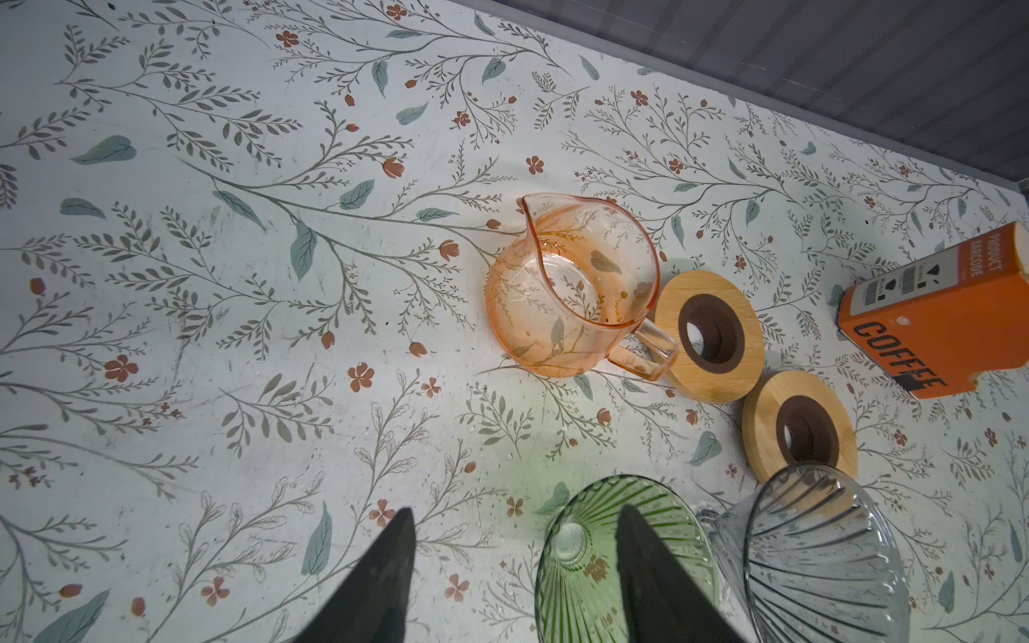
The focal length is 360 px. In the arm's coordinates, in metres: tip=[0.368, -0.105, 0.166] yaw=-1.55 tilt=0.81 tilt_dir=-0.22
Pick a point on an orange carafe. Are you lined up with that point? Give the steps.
Orange carafe: pixel (573, 284)
Spot straight below the gripper: (454, 481)
Error right in the picture: about 0.090 m
Error up in the picture: about 0.136 m
Picture right, in the arm's axes = (cos(yaw), sin(yaw)) = (cos(-1.55), sin(-1.55)) = (0.021, -1.000)
Picture up, in the arm's axes = (-sin(yaw), cos(yaw)) = (1.000, 0.021)
Move = error right * picture right + error up * picture up = 0.090 * (0.021, -1.000) + 0.136 * (1.000, 0.021) = (0.138, -0.087) m
Target = tip + move = (0.368, -0.105) + (0.138, -0.087) = (0.506, -0.192) m
Distance to move = sqrt(0.138^2 + (-0.087)^2) = 0.163 m
Lined up (within 0.02 m)? 0.163 >= 0.02, so no
